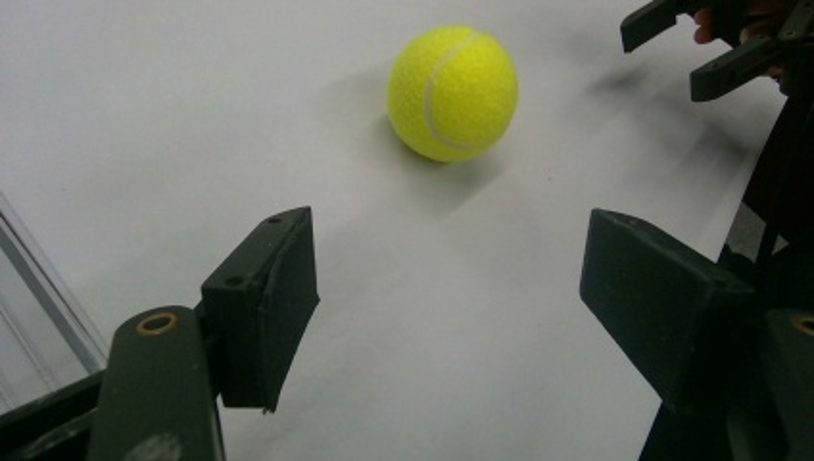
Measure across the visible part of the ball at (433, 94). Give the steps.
Actual span: about 6.1 cm
Opposite edges: (388, 94), (517, 94)
Apparent span = 517 - 388 = 129 px
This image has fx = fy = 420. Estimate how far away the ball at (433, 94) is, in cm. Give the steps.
Depth = focal length * actual span / apparent span = 420 * 6.1 / 129 = 19.9 cm
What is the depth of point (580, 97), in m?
0.314
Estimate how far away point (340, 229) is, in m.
0.196
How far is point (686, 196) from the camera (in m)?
0.293
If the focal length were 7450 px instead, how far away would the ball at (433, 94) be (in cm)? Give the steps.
Depth = focal length * actual span / apparent span = 7450 * 6.1 / 129 = 352.3 cm
